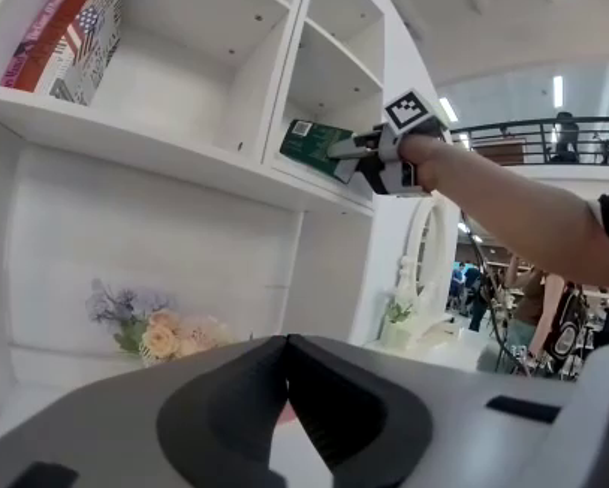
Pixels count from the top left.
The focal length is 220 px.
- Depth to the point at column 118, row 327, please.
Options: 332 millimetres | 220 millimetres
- 332 millimetres
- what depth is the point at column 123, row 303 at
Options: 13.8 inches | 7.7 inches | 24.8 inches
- 13.8 inches
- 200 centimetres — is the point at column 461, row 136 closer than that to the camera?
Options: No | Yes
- No
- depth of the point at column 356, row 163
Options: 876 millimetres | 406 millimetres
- 406 millimetres
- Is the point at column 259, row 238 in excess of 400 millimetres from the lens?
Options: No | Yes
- Yes
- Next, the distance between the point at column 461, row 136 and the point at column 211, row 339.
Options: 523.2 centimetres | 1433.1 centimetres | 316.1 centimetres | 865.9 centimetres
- 523.2 centimetres
